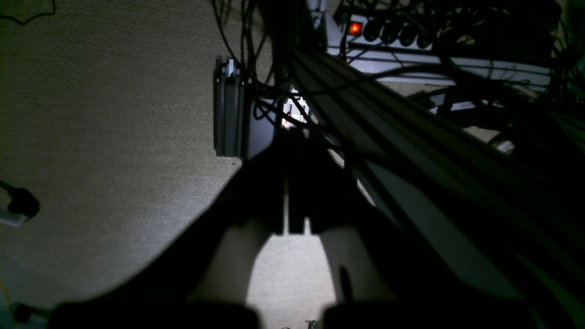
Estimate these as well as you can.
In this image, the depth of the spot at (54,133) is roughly 56 cm.
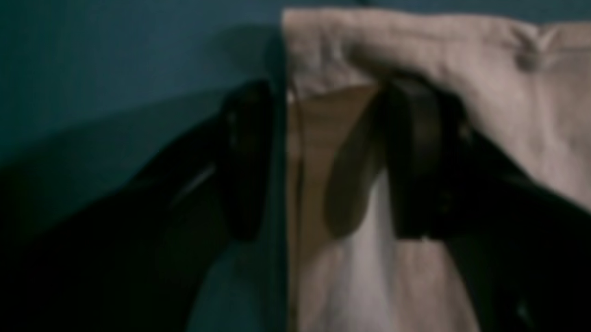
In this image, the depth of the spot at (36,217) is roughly 13 cm.
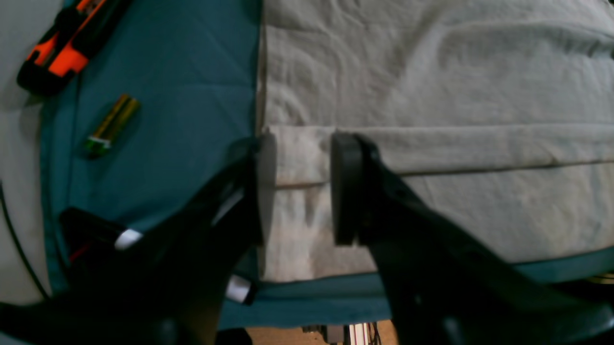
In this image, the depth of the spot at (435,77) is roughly 24 cm.
